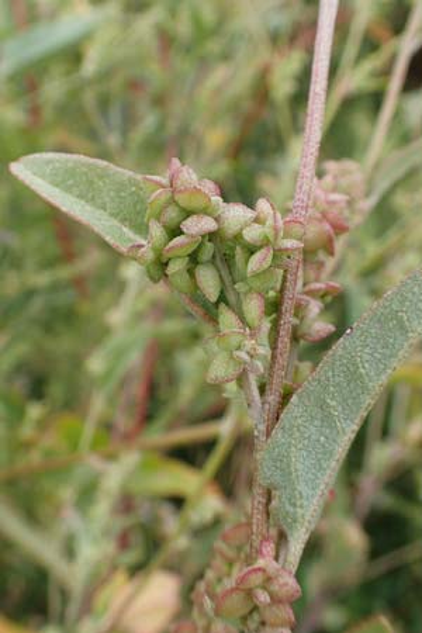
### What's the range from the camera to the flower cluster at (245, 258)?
It's 15.5 cm away.

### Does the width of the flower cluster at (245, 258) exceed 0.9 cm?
Yes

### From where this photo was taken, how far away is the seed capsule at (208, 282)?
It's roughly 15.4 cm from the lens.

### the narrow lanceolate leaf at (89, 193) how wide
About 0.7 cm across.

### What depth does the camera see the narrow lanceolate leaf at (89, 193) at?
About 17.1 cm from the camera.

